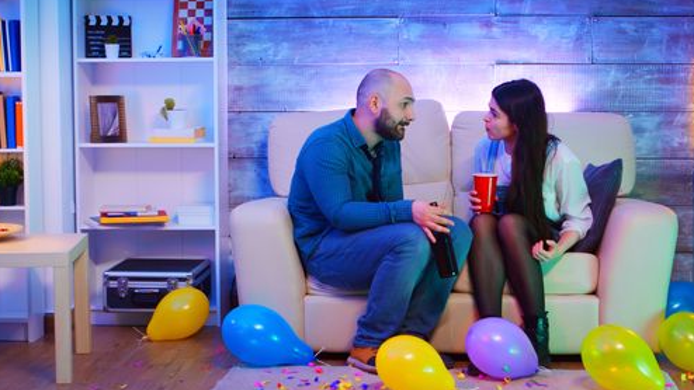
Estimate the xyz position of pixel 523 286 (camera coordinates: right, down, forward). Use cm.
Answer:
(57, 30, 348)

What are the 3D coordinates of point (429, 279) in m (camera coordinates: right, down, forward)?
(0.27, 0.28, 3.50)

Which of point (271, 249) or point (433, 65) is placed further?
point (433, 65)

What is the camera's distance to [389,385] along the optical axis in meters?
3.06

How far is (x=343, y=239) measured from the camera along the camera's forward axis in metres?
3.52

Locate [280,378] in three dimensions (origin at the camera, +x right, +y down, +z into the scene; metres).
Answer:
(-0.21, 0.57, 3.36)

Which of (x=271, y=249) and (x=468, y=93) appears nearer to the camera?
(x=271, y=249)

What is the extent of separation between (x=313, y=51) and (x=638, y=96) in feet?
4.45

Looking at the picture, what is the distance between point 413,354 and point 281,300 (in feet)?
2.42

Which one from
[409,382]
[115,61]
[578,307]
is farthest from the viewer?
[115,61]

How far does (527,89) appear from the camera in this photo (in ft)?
12.0

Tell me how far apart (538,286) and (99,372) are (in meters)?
1.47

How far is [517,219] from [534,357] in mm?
478

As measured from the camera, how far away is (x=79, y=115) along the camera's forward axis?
4.38 m

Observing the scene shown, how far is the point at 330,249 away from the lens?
353cm

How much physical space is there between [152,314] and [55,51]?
1128 millimetres

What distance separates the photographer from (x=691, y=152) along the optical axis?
4.42 meters

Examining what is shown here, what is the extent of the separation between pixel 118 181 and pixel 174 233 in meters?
0.33

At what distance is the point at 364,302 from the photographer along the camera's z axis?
3.60 meters

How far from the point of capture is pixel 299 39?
4472 millimetres

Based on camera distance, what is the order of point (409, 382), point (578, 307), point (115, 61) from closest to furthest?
point (409, 382), point (578, 307), point (115, 61)

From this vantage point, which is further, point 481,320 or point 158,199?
point 158,199

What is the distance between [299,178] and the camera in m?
3.64
